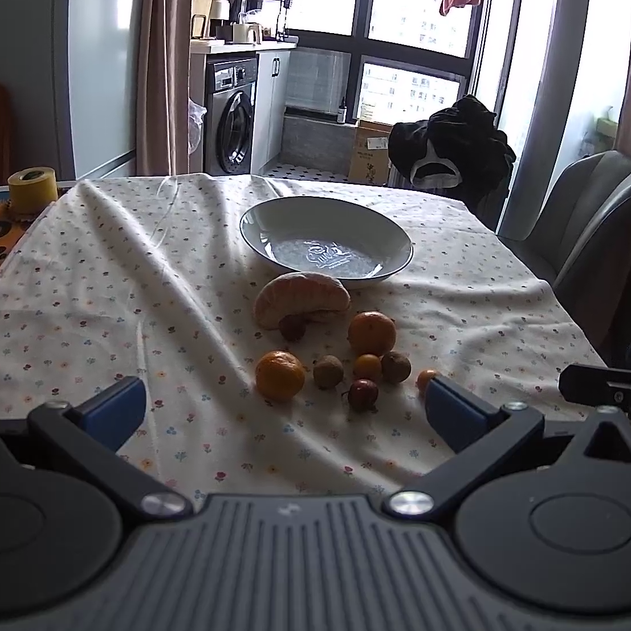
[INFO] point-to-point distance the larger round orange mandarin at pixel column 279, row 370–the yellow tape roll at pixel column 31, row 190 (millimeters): 493
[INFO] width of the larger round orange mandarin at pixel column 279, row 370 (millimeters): 39
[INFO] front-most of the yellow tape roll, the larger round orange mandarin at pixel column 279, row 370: larger round orange mandarin
